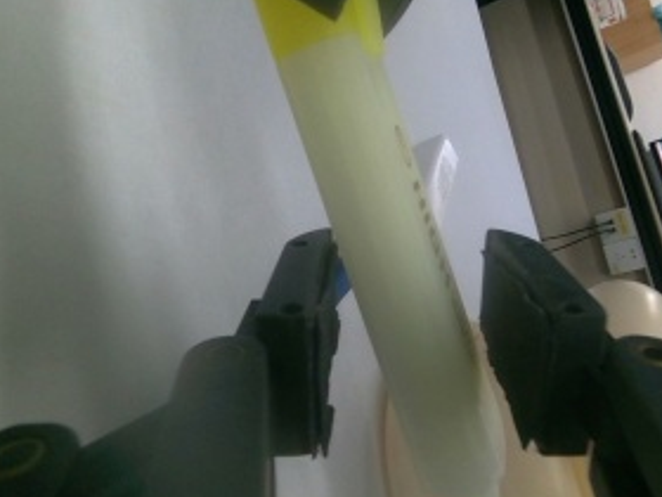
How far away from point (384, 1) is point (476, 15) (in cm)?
46.5

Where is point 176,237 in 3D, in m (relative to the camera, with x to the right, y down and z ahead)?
(-0.040, -0.003, 0.138)

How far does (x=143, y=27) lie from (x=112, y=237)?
0.215 feet

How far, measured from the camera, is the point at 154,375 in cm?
12.3

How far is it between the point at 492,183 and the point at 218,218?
0.282 metres

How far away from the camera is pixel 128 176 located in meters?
0.131

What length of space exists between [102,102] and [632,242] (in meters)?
1.476

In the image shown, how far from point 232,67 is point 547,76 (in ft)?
5.074

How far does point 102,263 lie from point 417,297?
2.95 inches

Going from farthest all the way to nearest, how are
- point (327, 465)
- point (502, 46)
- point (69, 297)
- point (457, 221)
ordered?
point (502, 46) > point (457, 221) > point (327, 465) > point (69, 297)

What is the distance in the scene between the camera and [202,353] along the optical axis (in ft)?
0.232

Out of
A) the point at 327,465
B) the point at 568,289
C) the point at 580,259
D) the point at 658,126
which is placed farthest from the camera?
the point at 658,126

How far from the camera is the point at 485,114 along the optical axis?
420 mm

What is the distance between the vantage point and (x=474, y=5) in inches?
19.60

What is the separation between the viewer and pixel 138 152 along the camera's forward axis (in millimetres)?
136

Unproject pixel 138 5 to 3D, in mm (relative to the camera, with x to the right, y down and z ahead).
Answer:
(-55, -69, 149)

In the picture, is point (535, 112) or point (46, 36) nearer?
point (46, 36)

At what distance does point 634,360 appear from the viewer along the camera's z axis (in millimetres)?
65

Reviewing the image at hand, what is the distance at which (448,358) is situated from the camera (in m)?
0.087

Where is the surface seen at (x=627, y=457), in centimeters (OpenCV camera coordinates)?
(3.7, 2.6, 6.2)

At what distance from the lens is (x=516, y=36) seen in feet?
5.054

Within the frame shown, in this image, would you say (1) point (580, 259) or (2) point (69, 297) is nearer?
(2) point (69, 297)

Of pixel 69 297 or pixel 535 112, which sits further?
pixel 535 112
